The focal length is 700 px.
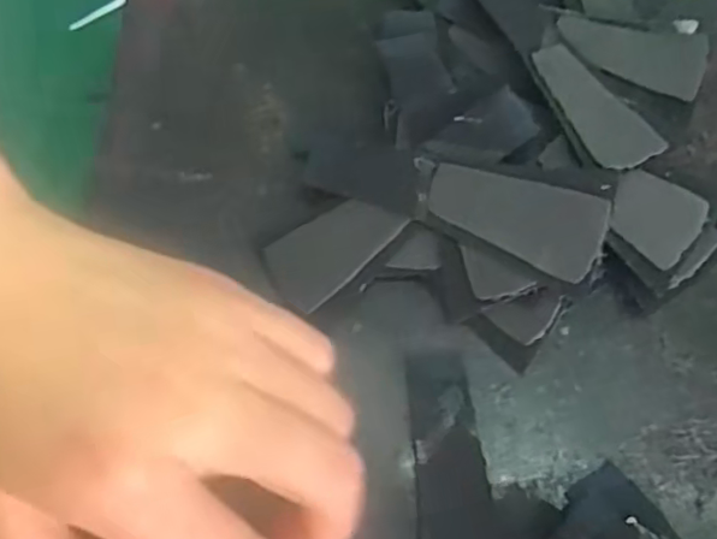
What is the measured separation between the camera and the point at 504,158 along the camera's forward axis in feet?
0.762

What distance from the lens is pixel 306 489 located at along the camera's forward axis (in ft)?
0.590

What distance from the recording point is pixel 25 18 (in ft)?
4.106

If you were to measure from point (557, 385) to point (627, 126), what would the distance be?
93 mm

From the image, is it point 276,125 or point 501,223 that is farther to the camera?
point 276,125

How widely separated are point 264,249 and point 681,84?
0.161 m

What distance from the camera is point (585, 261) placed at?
21.9 cm

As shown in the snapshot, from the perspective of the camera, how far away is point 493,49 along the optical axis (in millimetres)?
260

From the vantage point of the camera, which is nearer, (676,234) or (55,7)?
(676,234)

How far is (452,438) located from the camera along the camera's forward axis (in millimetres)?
226

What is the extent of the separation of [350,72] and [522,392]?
13.3cm

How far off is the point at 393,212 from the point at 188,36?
0.113 metres

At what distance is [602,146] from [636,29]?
6.1 centimetres

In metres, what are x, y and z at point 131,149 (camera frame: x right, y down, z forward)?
(-0.083, -0.044, 0.256)

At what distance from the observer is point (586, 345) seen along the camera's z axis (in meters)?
0.239

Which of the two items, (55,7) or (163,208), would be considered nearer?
(163,208)

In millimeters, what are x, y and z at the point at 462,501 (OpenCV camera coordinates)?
(33, 74, 222)

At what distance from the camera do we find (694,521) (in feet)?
0.729

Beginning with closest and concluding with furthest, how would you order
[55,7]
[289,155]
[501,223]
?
[501,223]
[289,155]
[55,7]

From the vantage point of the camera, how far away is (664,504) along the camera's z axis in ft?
0.731

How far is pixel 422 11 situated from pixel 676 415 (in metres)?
0.171

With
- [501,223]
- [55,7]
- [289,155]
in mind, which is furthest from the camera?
[55,7]

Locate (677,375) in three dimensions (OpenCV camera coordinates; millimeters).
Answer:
(109, 36, 237)
